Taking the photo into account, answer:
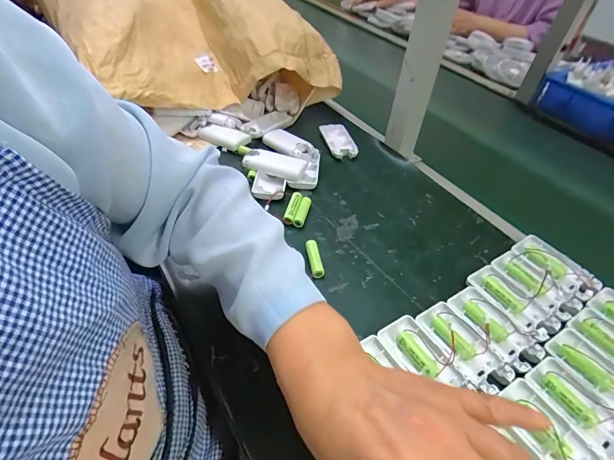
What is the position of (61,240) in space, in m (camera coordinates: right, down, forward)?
(-0.140, 0.006, 0.208)

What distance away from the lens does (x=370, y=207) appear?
516 millimetres

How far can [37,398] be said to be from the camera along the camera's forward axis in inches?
7.29

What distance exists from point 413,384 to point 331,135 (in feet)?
1.590

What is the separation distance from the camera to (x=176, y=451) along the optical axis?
1.011 ft

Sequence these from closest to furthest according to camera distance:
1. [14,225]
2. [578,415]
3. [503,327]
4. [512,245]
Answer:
[14,225] → [578,415] → [503,327] → [512,245]

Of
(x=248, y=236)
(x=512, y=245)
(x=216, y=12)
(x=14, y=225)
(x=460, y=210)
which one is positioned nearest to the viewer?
(x=14, y=225)

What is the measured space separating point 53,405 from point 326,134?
534 millimetres

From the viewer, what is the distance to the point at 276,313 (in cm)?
24.6

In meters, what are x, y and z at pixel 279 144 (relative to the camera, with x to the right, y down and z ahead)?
(-0.044, -0.137, 0.585)

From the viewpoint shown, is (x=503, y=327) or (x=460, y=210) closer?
(x=503, y=327)

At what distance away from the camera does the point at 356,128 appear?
26.00 inches

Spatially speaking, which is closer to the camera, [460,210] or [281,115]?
[460,210]

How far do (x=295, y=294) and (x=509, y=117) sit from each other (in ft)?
2.609

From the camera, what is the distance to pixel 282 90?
0.708 m

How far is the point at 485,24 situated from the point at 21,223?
122.8 centimetres

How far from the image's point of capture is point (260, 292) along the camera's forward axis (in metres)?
0.256

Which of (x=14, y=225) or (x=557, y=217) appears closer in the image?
(x=14, y=225)

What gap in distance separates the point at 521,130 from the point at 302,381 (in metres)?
0.799

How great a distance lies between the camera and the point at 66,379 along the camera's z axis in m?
0.202

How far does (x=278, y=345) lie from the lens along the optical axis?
238 mm

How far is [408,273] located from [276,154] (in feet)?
0.869

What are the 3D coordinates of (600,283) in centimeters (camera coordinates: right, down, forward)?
(33.5, 6.2, 41.7)
